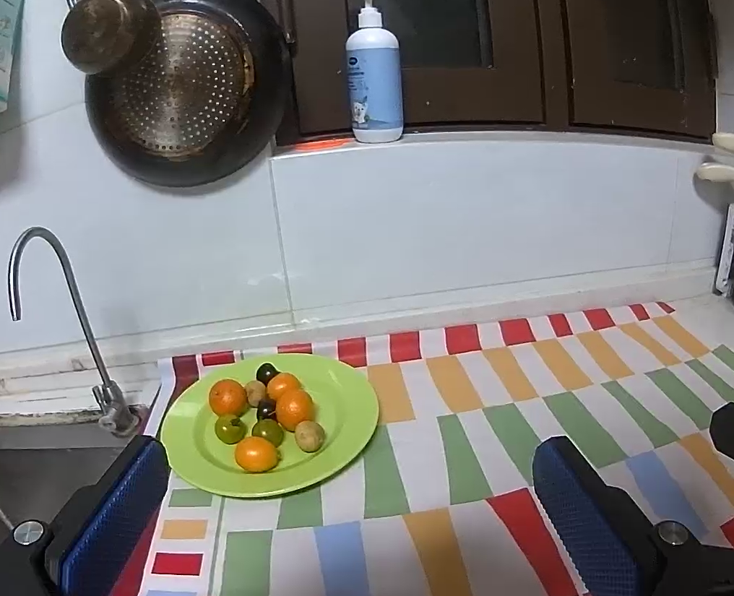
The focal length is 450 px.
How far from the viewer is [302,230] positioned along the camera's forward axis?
0.500 meters

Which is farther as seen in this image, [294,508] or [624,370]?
[624,370]

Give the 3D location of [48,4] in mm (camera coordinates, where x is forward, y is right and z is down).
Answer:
(330, -364, -349)

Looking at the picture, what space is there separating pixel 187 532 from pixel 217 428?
0.111 m

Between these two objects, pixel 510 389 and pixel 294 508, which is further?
pixel 510 389

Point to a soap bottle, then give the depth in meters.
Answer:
(376, 76), 0.447 meters

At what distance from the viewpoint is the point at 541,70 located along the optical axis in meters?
0.527

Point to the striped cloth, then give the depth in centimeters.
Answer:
(428,545), 29.0 centimeters

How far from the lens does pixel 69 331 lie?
49.9 cm

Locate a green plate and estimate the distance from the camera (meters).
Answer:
[197,462], 0.367 meters

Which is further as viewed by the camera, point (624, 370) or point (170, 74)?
point (624, 370)

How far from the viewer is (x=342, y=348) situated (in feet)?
1.761

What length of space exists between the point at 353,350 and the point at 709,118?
75.1 centimetres

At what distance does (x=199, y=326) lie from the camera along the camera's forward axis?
52.7 cm

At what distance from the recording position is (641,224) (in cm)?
56.5

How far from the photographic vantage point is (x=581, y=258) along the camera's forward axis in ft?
1.876

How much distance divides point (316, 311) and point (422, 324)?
0.436 feet

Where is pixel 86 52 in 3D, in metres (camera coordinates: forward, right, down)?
(0.297, -0.250, -0.226)

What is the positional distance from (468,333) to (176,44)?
0.473m

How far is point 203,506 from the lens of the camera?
33.3cm
